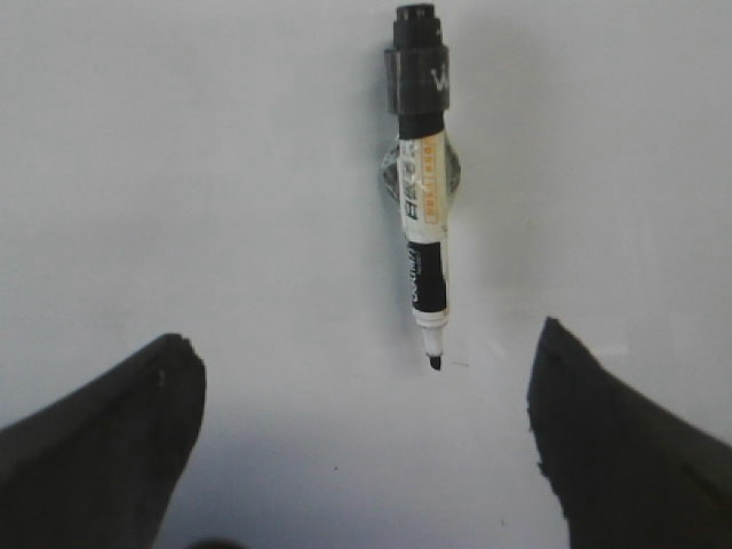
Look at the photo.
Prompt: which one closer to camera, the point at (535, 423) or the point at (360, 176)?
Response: It looks like the point at (535, 423) is nearer.

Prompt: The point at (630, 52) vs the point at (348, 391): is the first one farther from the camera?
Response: no

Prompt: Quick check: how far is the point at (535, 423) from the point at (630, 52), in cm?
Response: Estimated: 15.1 cm.

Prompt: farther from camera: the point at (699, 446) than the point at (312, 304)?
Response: no

